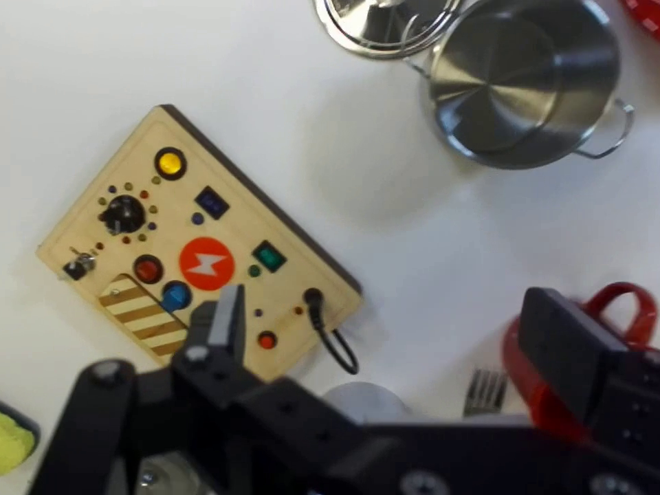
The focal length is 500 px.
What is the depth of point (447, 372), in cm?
39.1
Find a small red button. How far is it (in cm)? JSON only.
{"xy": [267, 339], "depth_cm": 36.4}
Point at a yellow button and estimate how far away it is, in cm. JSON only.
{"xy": [170, 163], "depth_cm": 33.8}
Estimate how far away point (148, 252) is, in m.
0.358
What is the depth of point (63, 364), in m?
0.432
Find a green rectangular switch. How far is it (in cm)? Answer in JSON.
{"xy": [268, 256], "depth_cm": 34.7}
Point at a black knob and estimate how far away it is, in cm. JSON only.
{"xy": [125, 214], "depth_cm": 34.9}
